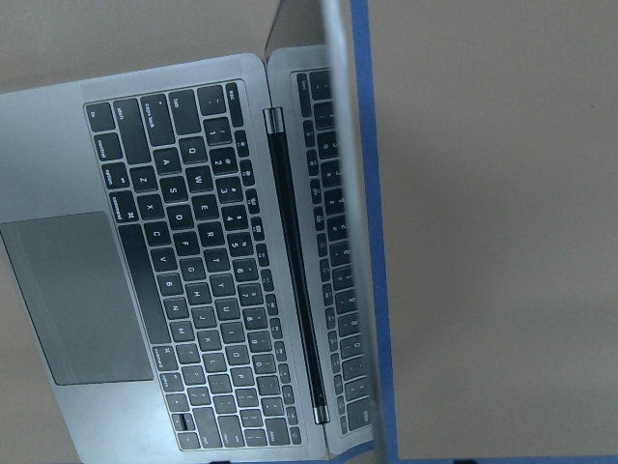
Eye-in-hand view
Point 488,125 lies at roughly 28 centimeters from the camera.
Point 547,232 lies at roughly 29 centimeters from the camera.
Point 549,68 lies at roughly 26 centimeters from the camera.
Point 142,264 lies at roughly 31 centimeters from the camera.
